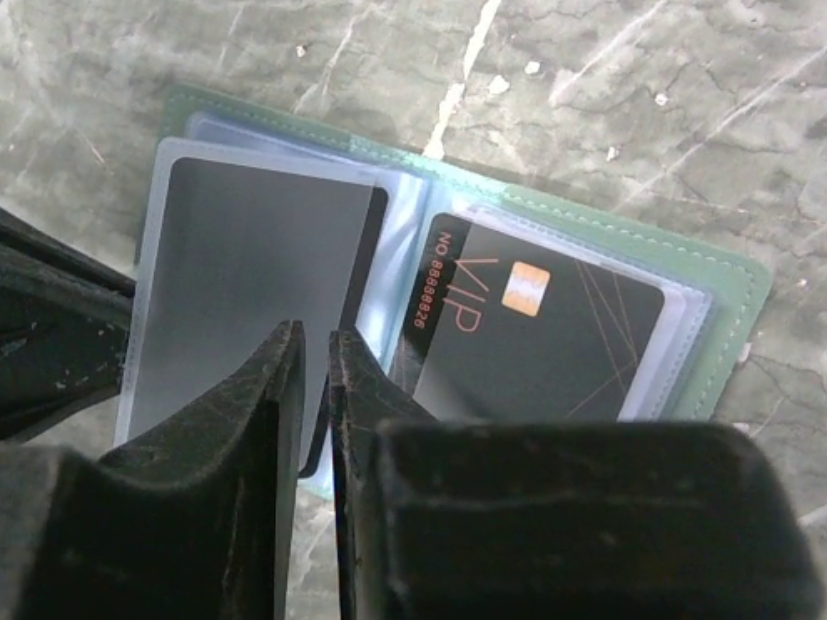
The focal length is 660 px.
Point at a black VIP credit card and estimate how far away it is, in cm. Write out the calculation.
Pixel: (523, 331)
Endpoints: (408, 304), (632, 377)
Span in pixels = √((632 − 408)² + (377 − 304)²) = 236 px
Physical span ≈ 5.3 cm
Depth = focal length × physical span ÷ span in pixels = 660 × 5.3 ÷ 236 = 14.8 cm
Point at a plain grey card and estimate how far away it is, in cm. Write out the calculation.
Pixel: (253, 234)
Endpoints: (137, 289), (338, 320)
Span in pixels = √((338 − 137)² + (320 − 289)²) = 203 px
Physical span ≈ 5.0 cm
Depth = focal length × physical span ÷ span in pixels = 660 × 5.0 ÷ 203 = 16.3 cm
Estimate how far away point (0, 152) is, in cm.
23.0
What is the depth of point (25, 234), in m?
0.143
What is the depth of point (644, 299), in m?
0.137
